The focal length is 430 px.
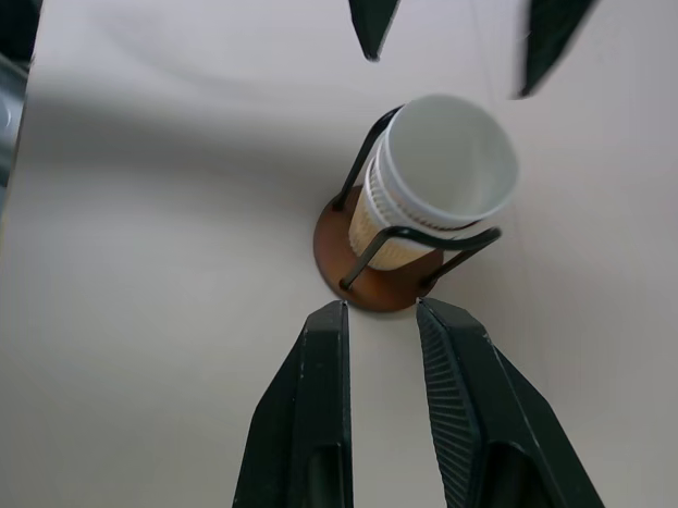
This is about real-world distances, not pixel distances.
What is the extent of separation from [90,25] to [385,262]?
0.295 meters

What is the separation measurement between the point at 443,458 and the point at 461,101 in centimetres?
20.5

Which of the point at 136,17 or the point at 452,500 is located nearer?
the point at 452,500

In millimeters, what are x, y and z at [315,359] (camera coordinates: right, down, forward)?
(-4, 18, 72)

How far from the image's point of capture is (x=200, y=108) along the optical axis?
0.328 metres

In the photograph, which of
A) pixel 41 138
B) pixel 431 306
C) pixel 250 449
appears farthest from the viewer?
pixel 41 138

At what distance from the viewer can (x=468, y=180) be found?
0.245 meters

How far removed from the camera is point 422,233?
224 millimetres

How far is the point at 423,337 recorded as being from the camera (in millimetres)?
94

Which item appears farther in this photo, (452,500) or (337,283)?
(337,283)

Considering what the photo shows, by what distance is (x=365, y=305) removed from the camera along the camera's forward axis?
30.1 centimetres

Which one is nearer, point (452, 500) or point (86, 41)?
point (452, 500)

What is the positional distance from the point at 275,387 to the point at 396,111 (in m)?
0.206

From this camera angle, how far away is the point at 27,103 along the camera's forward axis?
0.999 ft

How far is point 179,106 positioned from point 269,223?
11.6 cm

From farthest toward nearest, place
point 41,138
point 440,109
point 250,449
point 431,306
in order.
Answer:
point 41,138
point 440,109
point 431,306
point 250,449

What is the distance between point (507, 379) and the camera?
69 millimetres

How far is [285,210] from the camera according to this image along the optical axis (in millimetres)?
320

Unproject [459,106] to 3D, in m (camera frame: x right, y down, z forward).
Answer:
(0.066, -0.081, 0.236)

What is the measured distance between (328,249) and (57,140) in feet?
0.678

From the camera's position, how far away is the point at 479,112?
0.781 feet

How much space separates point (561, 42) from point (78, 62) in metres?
0.337

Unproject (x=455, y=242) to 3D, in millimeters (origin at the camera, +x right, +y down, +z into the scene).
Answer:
(61, -6, 226)
